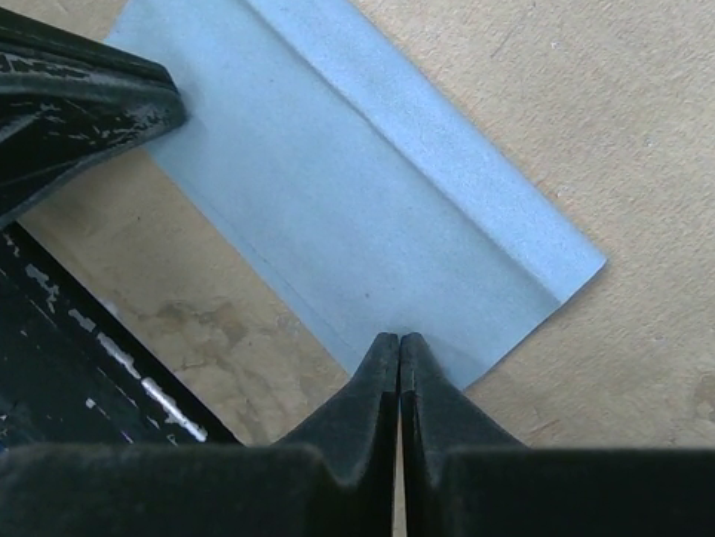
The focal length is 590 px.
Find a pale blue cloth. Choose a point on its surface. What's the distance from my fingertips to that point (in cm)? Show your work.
Where the fingertips would meet: pixel (399, 345), depth ≈ 15.0 cm
Pale blue cloth: pixel (350, 183), depth ≈ 14.9 cm
Forward = object depth − fingertip depth = 14.9 − 15.0 = -0.1 cm
Right of the fingertips ≈ -1.3 cm
Down from the fingertips ≈ -4.2 cm
Distance = √(forward² + right² + down²) = √((-0.1)² + (-1.3)² + (-4.2)²) = 4.4 cm
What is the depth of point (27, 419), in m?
0.19
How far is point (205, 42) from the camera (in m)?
0.15
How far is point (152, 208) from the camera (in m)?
0.17
